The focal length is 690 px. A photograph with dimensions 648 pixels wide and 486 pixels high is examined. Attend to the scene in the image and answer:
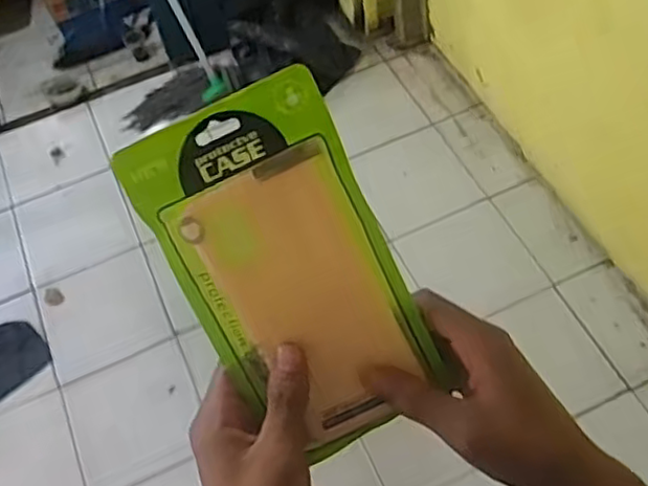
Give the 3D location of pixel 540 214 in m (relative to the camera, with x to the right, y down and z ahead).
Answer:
(0.594, -0.079, 1.888)

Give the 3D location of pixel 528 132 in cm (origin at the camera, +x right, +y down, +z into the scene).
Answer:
(56.8, -30.8, 191.7)

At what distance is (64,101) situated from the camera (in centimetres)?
223.2

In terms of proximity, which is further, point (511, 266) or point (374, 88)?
point (374, 88)

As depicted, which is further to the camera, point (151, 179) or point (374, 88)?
point (374, 88)

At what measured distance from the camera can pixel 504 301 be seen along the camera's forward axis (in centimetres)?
175.4

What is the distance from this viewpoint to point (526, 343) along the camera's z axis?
1.733 metres

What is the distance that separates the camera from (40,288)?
1.837 meters

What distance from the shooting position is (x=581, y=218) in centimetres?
183.0

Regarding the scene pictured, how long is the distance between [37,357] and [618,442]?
1406 mm

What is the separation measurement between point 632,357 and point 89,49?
200.5 cm

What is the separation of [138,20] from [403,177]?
3.523ft

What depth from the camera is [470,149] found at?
204.1cm

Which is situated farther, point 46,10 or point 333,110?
point 46,10

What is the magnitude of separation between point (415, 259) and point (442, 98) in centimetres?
61.4

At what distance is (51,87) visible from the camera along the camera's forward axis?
222.1 centimetres

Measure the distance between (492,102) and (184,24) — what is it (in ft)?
3.077

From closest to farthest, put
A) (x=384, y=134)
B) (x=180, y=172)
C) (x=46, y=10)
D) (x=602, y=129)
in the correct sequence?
(x=180, y=172) → (x=602, y=129) → (x=384, y=134) → (x=46, y=10)

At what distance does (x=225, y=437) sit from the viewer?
373mm

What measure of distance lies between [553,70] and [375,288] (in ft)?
4.985

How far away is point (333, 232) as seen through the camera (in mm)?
375

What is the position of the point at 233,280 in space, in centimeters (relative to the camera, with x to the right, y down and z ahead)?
(-4.9, 2.0, 37.2)

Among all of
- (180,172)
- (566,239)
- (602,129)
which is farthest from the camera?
(566,239)
